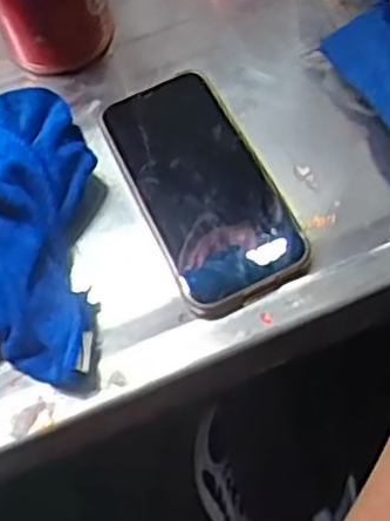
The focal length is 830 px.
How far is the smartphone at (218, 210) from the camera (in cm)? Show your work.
Edges: (153, 86), (258, 296)
Physical size parallel to the image plane: about 14.4 cm
Apparent size = sqrt((258 - 153)^2 + (296 - 86)^2) = 235 px
Depth = focal length * physical size / apparent size = 830 * 14.4 / 235 = 50.9 cm
